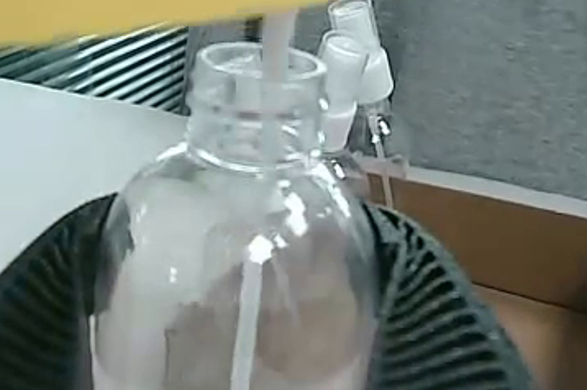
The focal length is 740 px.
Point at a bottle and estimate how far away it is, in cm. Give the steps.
Position in the image: (238, 297)
Opposite edges: (100, 274), (375, 278)
Size in pixels = sqrt((375 - 100)^2 + (278 - 274)^2) = 275 px
Real size ≈ 4.3 cm
Distance from the camera = focal length * real size / size in pixels = 740 * 4.3 / 275 = 11.6 cm
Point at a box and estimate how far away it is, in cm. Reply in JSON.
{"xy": [566, 281], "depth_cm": 33.3}
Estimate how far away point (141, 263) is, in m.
0.110
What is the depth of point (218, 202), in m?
0.108
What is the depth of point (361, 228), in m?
0.117
